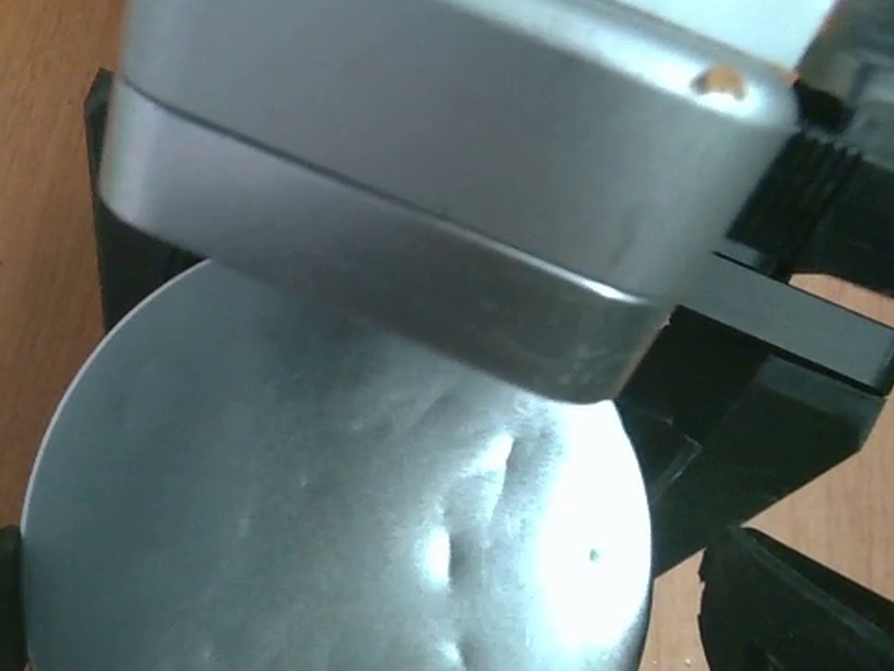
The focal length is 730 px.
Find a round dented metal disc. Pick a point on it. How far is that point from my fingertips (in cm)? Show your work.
Where the fingertips would meet: pixel (368, 576), depth ≈ 9.5 cm
Round dented metal disc: pixel (315, 541), depth ≈ 8.8 cm
Ahead = object depth − fingertip depth = 8.8 − 9.5 = -0.7 cm
Right of the fingertips ≈ -0.7 cm
Down from the fingertips ≈ -0.7 cm
Straight-line distance = √(ahead² + right² + down²) = √((-0.7)² + (-0.7)² + (-0.7)²) = 1.2 cm
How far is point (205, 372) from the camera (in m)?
0.094
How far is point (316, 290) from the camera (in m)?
0.057
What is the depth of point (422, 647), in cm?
8.6
